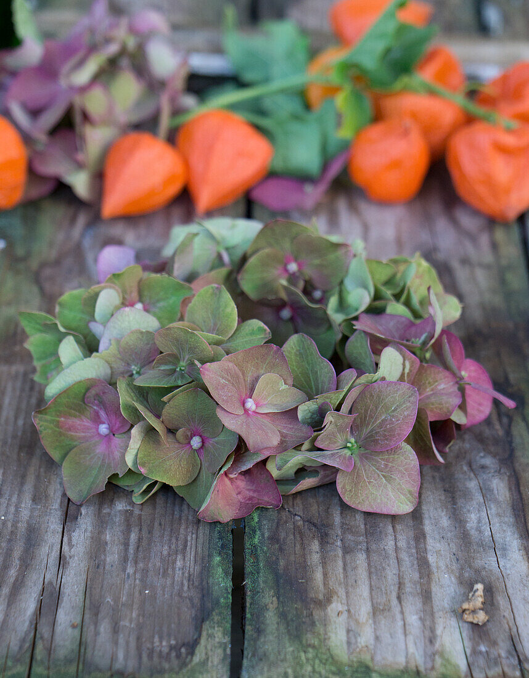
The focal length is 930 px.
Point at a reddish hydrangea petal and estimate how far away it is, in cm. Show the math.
Pixel: (382, 481)
Edge pixels: (338, 493), (419, 473)
Span in pixels = √((419 - 338)² + (493 - 473)²) = 83 px
True span ≈ 2.7 cm
Depth = focal length × true span / span in pixels = 930 × 2.7 / 83 = 30.3 cm
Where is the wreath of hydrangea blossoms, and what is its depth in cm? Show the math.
Pixel: (254, 371)
Edge pixels: (37, 374), (485, 371)
Span in pixels = √((485 - 37)² + (374 - 371)²) = 448 px
True span ≈ 15.3 cm
Depth = focal length × true span / span in pixels = 930 × 15.3 / 448 = 31.8 cm
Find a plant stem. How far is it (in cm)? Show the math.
Pixel: (311, 78)
Edge pixels: (175, 116), (516, 124)
Span in pixels = √((516 - 175)² + (124 - 116)²) = 341 px
True span ≈ 16.8 cm
Depth = focal length × true span / span in pixels = 930 × 16.8 / 341 = 45.8 cm
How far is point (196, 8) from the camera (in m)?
0.545
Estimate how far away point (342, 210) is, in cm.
46.2
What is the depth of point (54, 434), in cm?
31.7
